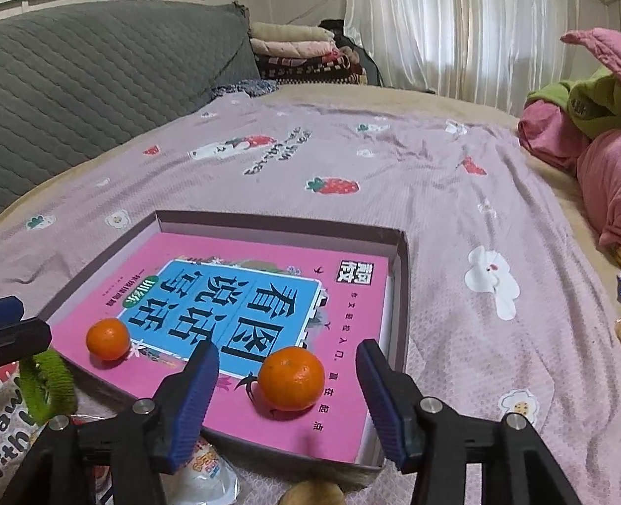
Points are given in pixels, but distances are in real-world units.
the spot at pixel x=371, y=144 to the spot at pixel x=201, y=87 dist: 99.8 centimetres.
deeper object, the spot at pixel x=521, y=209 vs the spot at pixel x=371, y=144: The spot at pixel x=371, y=144.
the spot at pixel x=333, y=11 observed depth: 204.6 centimetres.
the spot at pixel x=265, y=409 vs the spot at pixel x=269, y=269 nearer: The spot at pixel x=265, y=409.
